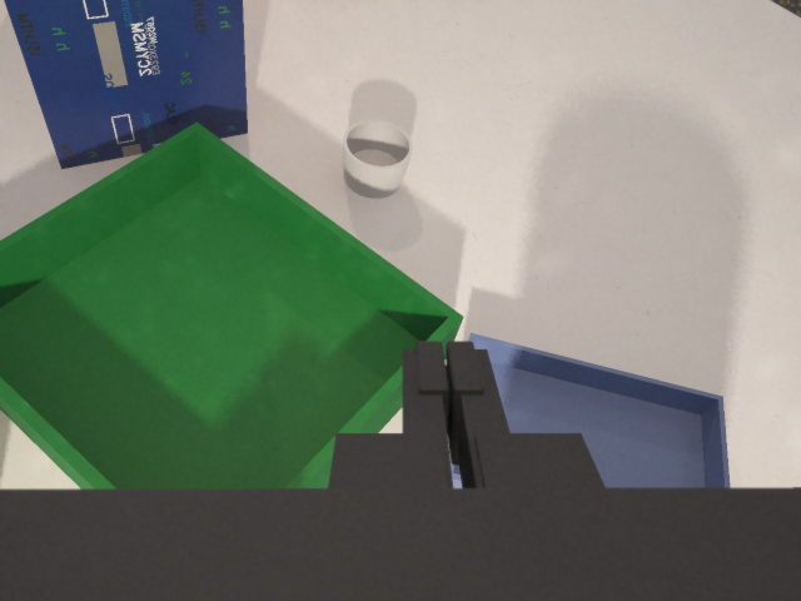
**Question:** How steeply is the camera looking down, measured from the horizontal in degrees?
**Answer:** 54

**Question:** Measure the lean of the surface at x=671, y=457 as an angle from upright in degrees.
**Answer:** 90

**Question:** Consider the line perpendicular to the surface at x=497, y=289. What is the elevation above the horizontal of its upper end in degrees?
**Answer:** 90

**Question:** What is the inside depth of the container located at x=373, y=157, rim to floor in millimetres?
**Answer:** 17

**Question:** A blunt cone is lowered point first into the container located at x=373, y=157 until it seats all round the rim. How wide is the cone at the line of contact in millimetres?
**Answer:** 30

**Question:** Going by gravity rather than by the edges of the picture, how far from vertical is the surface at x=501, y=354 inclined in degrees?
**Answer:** 0

